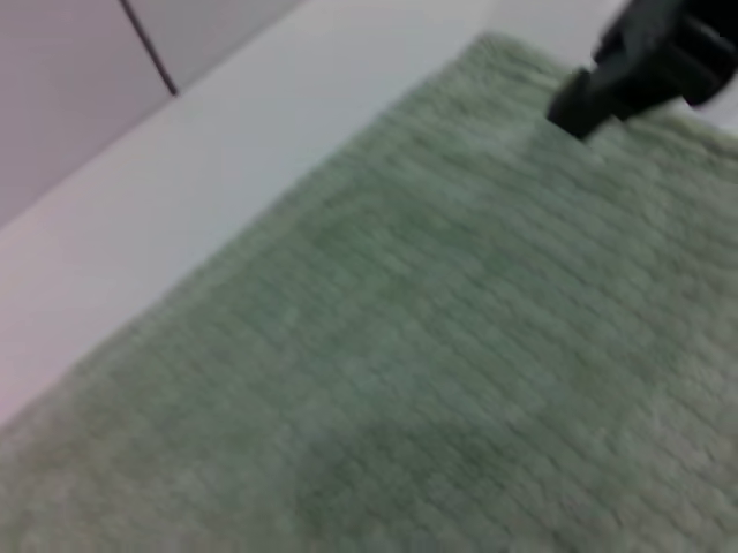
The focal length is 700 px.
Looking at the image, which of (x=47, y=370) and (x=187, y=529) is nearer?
(x=187, y=529)

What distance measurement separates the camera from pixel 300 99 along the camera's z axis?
1.209 feet

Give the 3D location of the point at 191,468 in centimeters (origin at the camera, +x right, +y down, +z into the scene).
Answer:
(-6.3, 7.0, 26.2)

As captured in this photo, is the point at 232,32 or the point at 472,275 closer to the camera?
the point at 472,275

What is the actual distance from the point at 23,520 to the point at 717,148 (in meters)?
0.311

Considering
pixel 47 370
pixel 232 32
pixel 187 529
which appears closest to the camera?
pixel 187 529

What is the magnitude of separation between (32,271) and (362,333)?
172 millimetres

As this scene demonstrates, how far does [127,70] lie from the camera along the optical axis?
1.199 ft

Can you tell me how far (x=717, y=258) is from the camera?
0.267 m

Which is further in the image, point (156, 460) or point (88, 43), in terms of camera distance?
point (88, 43)

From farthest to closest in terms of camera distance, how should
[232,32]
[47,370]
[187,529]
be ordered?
[232,32] → [47,370] → [187,529]

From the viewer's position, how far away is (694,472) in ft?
0.750

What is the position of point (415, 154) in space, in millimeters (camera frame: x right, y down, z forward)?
(25, -57, 323)

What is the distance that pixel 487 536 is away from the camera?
0.754ft

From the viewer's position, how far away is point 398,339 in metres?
0.274

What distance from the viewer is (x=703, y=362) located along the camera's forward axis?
0.811 feet

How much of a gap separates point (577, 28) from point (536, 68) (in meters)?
0.041

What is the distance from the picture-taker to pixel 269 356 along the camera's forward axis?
0.922 ft

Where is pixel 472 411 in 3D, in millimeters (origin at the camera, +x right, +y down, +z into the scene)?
(40, 48, 253)

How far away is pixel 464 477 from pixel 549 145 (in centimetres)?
15.2

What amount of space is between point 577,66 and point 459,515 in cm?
22.1

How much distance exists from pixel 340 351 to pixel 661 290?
0.403 feet

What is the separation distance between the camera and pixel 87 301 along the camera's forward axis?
0.322 metres
